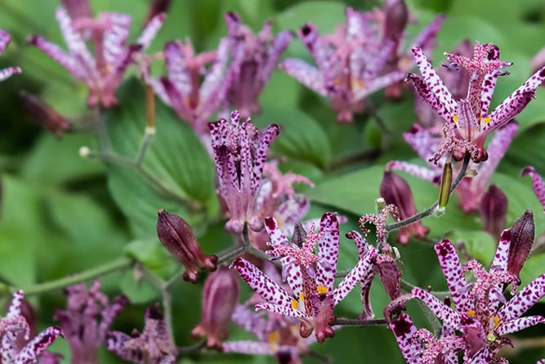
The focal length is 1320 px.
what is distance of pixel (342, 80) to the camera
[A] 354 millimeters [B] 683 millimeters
A
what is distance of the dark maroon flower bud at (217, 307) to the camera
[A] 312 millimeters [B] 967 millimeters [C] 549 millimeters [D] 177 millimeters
A
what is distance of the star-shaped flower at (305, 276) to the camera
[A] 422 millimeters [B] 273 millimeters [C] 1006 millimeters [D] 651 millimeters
B
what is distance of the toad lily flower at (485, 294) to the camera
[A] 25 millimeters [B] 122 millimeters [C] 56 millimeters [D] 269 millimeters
D
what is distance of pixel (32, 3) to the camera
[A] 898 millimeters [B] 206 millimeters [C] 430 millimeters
C
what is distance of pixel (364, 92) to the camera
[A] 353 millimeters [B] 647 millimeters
A
